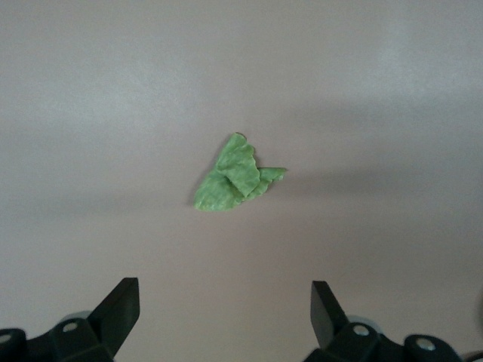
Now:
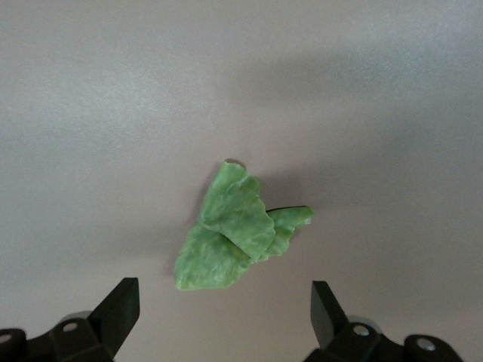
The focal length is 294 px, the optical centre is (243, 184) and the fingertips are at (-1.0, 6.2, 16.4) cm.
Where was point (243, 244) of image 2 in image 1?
[239, 185]
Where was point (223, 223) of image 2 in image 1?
[229, 170]
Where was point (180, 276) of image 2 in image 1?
[198, 201]
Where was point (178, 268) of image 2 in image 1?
[197, 196]
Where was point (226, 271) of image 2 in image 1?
[226, 201]
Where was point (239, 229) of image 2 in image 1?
[238, 175]
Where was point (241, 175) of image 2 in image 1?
[243, 142]
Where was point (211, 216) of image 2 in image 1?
[222, 165]
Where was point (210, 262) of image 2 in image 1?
[218, 194]
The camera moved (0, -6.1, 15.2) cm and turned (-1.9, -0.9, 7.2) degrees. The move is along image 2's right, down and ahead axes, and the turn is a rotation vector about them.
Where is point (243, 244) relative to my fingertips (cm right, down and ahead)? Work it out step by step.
Match in image 1: (239, 185)
Lens distortion: small
Corrected for the turn = (239, 185) rotated by (1.9, 0.9, -7.2) degrees = (243, 175)
Parallax in y = 175 - 244 = -69 px
Pixels from centre = 175 - 184 = -9 px
Depth = (focal length × move down - pixels from centre × move ahead) / parallax = (294 × (-6.1) - (-9) × 15.2) / (-69) = (-1793.4 - (-136.8)) / (-69) = -1656.6 / (-69) = 24.0 cm
Right of the camera = (x - centre x) × depth / focal length = (243 - 243) × 24.0 / 294 = 0.0 cm
Down from the camera = (y - centre y) × depth / focal length = (244 - 184) × 24.0 / 294 = 4.9 cm
Offset = (right, down, depth) - fingertips = (0.0, 4.9, 24.0) - (-1.0, 6.2, 16.4) = (1.0, -1.3, 7.6) cm
Between the fingers? no
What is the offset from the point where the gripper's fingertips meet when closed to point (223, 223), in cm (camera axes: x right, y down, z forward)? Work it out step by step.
Match in image 1: (229, 170)
Lens distortion: small
Corrected for the turn = (229, 170) rotated by (1.9, 0.9, -7.2) degrees = (231, 162)
Parallax in y = 162 - 223 = -61 px
Pixels from centre = 162 - 184 = -22 px
Depth = (focal length × move down - pixels from centre × move ahead) / parallax = (294 × (-6.1) - (-22) × 15.2) / (-61) = (-1793.4 - (-334.4)) / (-61) = -1459 / (-61) = 23.9 cm
Right of the camera = (x - centre x) × depth / focal length = (223 - 243) × 23.9 / 294 = -1.6 cm
Down from the camera = (y - centre y) × depth / focal length = (223 - 184) × 23.9 / 294 = 3.2 cm
Offset = (right, down, depth) - fingertips = (-1.6, 3.2, 23.9) - (-1.0, 6.2, 16.4) = (-0.6, -3.0, 7.5) cm
Between the fingers? no
